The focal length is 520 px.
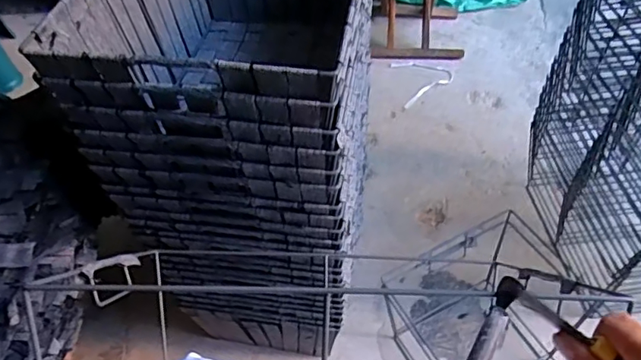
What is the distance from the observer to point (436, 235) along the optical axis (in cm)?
108.5

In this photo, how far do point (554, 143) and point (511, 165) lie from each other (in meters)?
0.16

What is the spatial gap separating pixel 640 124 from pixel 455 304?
16.50 inches

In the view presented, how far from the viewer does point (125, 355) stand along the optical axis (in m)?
0.92

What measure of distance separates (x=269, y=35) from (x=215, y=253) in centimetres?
32.5

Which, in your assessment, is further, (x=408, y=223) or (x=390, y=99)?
(x=390, y=99)

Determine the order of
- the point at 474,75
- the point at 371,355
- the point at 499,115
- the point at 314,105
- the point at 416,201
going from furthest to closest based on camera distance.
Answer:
the point at 474,75 → the point at 499,115 → the point at 416,201 → the point at 371,355 → the point at 314,105

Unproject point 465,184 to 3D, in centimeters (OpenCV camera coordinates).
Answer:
(32.1, 1.1, 116.2)

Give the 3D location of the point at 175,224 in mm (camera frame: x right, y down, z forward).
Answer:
(-165, 50, 595)

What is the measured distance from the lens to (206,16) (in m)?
0.77

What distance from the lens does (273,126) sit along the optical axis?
1.449ft

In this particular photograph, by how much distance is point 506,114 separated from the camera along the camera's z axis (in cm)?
129.3

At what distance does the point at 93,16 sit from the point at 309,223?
0.30m

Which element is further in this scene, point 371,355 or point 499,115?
point 499,115

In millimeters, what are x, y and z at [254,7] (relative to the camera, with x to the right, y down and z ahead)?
(-96, -252, 768)

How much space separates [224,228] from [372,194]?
1.947ft

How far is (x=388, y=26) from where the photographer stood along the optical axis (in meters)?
1.47

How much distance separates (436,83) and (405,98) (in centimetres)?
10.4

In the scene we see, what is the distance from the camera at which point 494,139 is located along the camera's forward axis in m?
1.24

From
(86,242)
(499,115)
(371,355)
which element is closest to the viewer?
(86,242)

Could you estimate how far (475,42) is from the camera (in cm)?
151.7

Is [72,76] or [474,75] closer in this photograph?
[72,76]

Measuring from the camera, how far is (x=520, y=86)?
1.37m
